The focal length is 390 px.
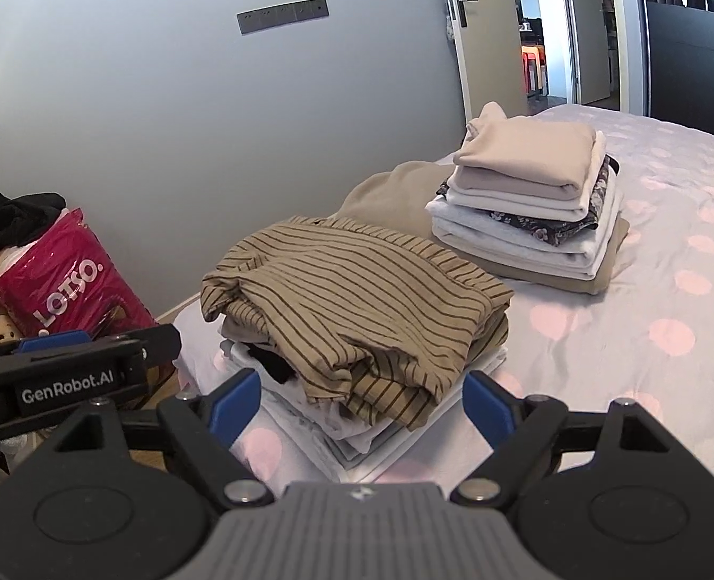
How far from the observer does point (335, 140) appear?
1436 mm

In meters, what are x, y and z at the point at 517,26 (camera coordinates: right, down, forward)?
(0.904, -1.485, 1.734)

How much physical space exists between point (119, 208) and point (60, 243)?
321 millimetres

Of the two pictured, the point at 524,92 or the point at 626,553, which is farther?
the point at 524,92

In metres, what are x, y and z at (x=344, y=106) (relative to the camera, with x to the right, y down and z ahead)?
(-0.051, -0.700, 1.396)

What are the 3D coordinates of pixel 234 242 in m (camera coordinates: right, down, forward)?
(-0.441, -0.170, 1.371)

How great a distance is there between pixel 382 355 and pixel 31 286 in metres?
0.958

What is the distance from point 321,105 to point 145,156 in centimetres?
65.9

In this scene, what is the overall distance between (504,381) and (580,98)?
2.839 meters

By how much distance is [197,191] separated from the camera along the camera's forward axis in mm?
1224

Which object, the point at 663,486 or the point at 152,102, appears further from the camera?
the point at 152,102

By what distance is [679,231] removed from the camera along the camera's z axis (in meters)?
0.555

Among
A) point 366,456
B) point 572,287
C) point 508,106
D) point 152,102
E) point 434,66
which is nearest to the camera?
point 366,456

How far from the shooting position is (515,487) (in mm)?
57

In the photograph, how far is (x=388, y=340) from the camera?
30.8 cm

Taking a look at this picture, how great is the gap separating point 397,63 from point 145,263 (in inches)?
49.21

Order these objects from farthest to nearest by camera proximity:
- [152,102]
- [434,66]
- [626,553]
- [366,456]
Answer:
[434,66] > [152,102] > [366,456] > [626,553]

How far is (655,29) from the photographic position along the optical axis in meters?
1.231

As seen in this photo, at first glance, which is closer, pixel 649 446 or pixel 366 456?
pixel 649 446

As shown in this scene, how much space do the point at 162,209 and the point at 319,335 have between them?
3.628 feet

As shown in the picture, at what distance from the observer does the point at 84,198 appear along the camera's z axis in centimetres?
101.0

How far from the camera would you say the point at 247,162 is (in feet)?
4.209

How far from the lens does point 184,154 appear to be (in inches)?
45.16
